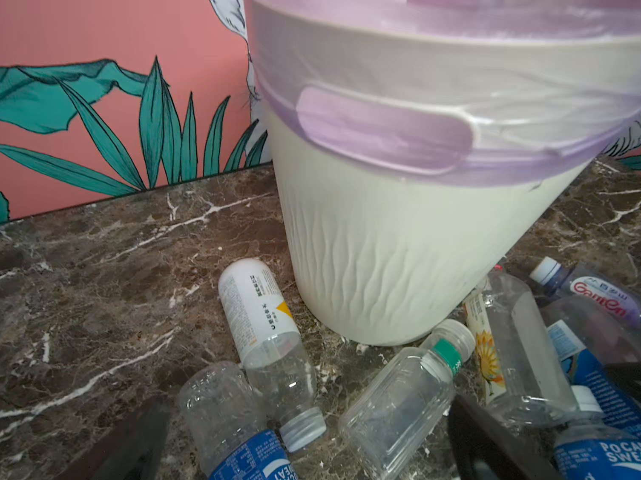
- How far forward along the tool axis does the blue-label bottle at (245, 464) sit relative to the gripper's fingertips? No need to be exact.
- Approx. 3 inches
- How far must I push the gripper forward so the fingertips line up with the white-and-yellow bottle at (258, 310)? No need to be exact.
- Approx. 7 inches
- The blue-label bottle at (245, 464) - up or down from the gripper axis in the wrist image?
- Down
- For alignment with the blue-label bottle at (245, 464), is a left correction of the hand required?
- Yes
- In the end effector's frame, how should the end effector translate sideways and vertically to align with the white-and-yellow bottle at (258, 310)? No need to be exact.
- Left by 2 inches, then down by 4 inches
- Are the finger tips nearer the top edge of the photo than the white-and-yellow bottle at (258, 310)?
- No
